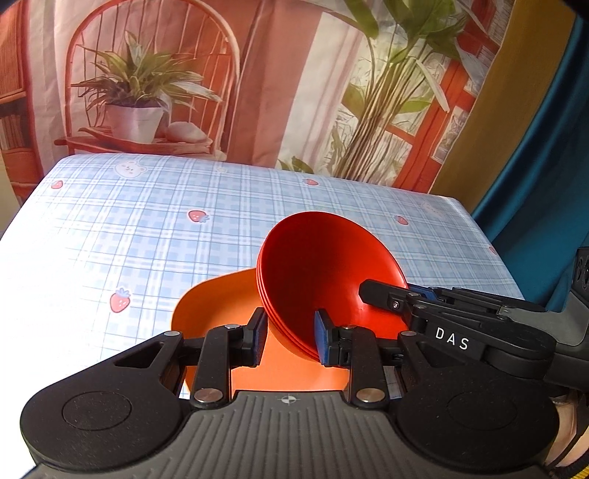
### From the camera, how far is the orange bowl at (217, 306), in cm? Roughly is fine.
approximately 26 cm

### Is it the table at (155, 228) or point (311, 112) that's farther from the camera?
point (311, 112)

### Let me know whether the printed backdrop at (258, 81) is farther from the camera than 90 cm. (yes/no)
no

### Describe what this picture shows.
A black gripper reaches over a table with a pale blue checked cloth, where a red round container sits tilted above an orange dish in front of a printed backdrop.

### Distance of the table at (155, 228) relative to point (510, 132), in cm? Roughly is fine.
approximately 89 cm

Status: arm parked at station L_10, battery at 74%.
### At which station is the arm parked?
The arm is parked at station L_10.

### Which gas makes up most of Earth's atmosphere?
Nitrogen

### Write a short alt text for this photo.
A red bowl-shaped object is tilted over an orange dish on a checked tablecloth, with a black gripper in front.

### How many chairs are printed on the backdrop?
There is one chair printed on the backdrop.

